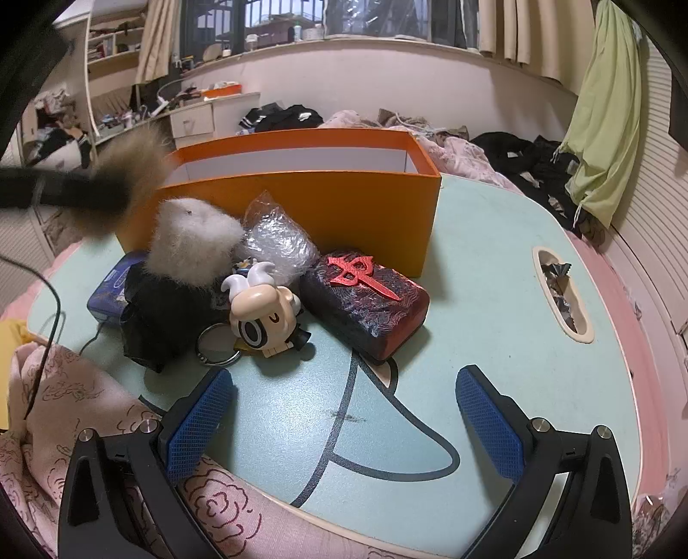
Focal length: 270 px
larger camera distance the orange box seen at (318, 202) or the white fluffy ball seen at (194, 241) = orange box
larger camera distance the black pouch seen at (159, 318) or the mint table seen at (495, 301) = mint table
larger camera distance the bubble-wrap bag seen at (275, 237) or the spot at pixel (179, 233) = bubble-wrap bag seen at (275, 237)
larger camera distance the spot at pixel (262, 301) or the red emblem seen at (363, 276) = red emblem seen at (363, 276)
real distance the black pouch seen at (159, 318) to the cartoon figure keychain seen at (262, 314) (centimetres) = 5.5
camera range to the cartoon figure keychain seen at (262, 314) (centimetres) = 10.7
